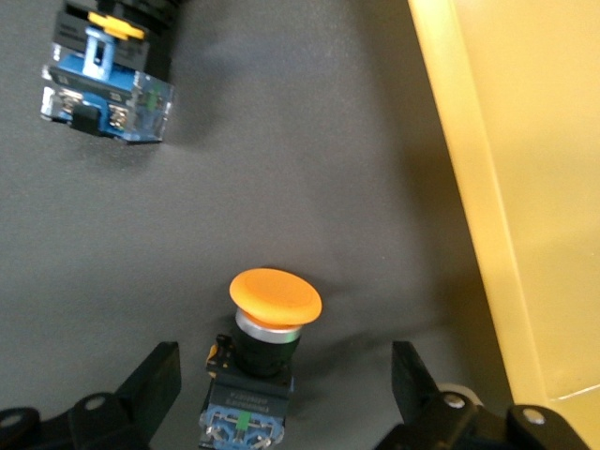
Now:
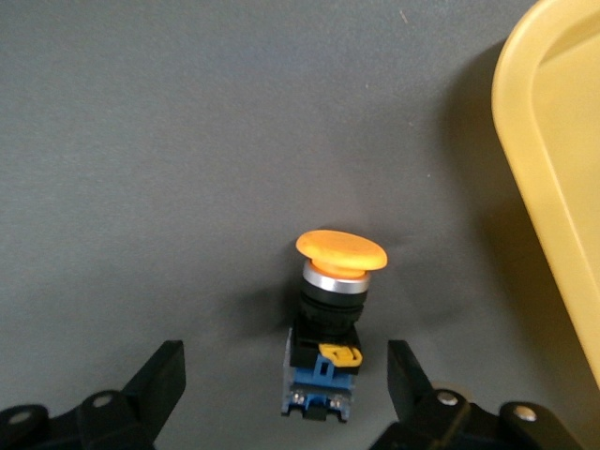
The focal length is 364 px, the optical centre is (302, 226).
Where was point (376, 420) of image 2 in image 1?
[210, 215]
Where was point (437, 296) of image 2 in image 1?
[293, 54]
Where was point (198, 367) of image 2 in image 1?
out of view
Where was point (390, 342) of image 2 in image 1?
on the gripper
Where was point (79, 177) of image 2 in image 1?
out of view
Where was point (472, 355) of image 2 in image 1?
[331, 143]
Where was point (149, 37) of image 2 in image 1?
out of view
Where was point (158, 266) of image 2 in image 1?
out of view
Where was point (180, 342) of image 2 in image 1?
on the gripper
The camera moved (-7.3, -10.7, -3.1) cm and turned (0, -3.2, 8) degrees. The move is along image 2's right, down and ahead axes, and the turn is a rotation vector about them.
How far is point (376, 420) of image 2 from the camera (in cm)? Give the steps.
In image 1: (210, 215)
Lens distortion: small
With the camera's turn undone = (210, 215) rotated by (0, 3.2, -8) degrees = (231, 226)
Shift in y = 226 − 420 = -194 px
Pixels from centre = 226 − 226 = 0 px
Depth = (focal length × move down − pixels from centre × move ahead) / shift = (364 × (-10.7) − 0 × (-3.1)) / (-194) = (-3894.8 − 0) / (-194) = -3894.8 / (-194) = 20.1 cm
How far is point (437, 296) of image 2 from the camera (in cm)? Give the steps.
In image 1: (293, 54)
Lens distortion: small
With the camera's turn undone = (293, 54) rotated by (0, 3.2, -8) degrees = (289, 56)
Shift in y = 56 − 296 = -240 px
Pixels from centre = 56 − 226 = -170 px
Depth = (focal length × move down − pixels from centre × move ahead) / shift = (364 × (-10.7) − (-170) × (-3.1)) / (-240) = (-3894.8 − 527) / (-240) = -4421.8 / (-240) = 18.4 cm
